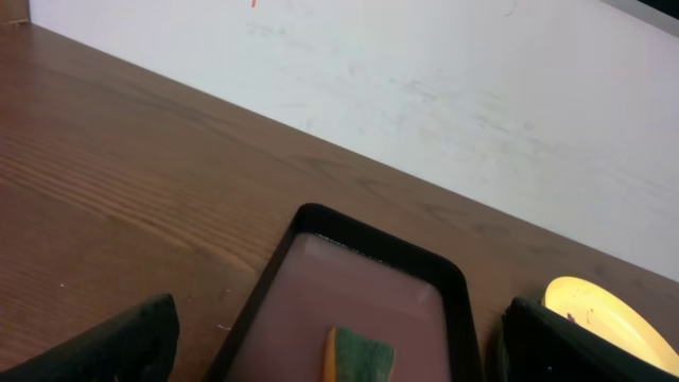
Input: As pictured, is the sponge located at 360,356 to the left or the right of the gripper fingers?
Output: right
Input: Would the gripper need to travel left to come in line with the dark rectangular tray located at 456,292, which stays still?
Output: nope
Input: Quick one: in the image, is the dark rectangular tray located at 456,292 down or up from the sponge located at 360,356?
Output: up
